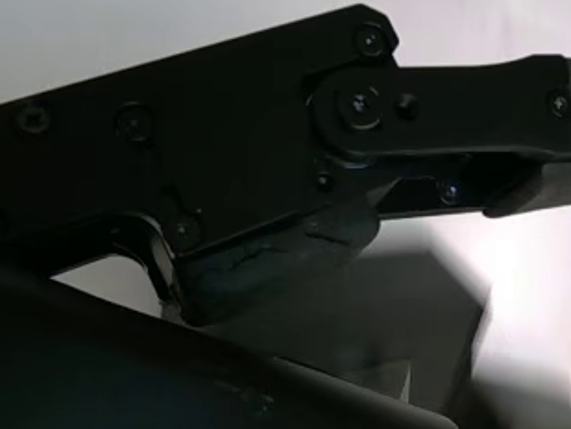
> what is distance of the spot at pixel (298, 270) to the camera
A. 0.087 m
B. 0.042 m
A
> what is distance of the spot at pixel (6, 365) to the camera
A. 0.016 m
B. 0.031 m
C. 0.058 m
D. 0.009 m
C
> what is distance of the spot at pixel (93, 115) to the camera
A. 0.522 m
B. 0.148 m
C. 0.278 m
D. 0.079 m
D
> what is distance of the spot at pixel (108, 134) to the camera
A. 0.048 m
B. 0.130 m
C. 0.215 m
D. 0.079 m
D
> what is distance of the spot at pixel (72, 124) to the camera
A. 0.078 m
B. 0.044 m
A
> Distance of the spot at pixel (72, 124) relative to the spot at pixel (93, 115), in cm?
0.2 cm
